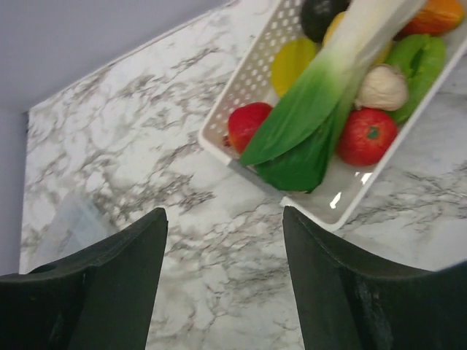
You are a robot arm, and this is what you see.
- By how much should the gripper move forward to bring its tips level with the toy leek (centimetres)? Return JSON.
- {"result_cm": 14.8}
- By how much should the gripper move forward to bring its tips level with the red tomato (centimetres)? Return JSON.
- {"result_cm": 13.4}
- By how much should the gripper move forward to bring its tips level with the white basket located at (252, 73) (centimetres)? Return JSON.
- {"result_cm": 26.7}
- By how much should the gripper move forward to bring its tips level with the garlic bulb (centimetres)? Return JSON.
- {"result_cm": 16.7}
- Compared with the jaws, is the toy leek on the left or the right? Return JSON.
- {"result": "right"}
